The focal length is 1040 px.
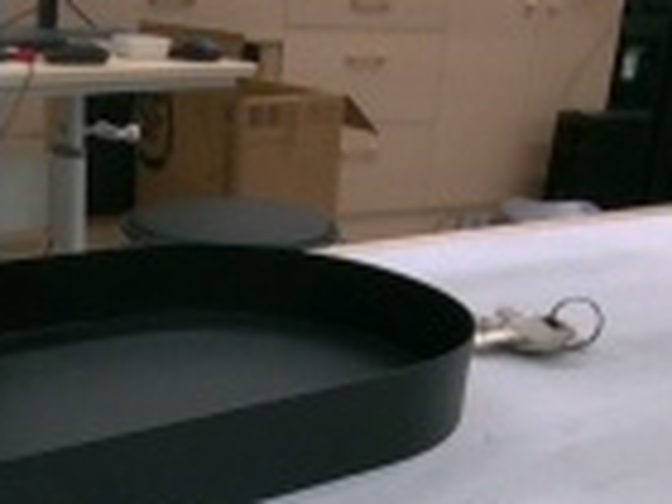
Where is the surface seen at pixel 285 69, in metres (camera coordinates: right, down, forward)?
(-0.157, -0.511, 3.046)

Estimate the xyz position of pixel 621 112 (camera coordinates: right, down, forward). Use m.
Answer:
(0.840, -0.410, 3.454)

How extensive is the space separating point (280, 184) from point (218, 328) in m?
2.04

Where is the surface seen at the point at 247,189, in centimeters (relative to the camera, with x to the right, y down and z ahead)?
(-20.9, -14.0, 240.4)

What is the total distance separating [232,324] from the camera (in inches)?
16.48

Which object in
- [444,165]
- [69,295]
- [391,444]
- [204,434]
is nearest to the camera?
[204,434]

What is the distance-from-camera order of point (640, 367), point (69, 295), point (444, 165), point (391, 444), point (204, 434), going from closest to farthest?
point (204, 434) → point (391, 444) → point (69, 295) → point (640, 367) → point (444, 165)

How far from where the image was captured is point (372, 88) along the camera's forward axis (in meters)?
3.26

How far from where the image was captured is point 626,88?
3935 mm

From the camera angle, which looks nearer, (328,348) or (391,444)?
(391,444)

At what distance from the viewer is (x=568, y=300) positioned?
49.7cm

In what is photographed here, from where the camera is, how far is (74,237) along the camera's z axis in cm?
211.5

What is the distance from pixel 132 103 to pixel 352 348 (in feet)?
7.82

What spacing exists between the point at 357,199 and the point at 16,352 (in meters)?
2.98

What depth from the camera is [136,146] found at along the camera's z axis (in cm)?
269.6

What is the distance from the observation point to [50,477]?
0.23 metres

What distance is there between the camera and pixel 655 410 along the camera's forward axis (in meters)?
0.38

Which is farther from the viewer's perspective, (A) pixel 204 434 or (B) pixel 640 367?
(B) pixel 640 367

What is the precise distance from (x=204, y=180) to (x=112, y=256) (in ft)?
6.87

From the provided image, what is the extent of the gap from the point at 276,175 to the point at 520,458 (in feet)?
6.99

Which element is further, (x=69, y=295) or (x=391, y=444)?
(x=69, y=295)

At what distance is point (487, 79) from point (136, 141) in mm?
1368

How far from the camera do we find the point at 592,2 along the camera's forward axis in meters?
3.75
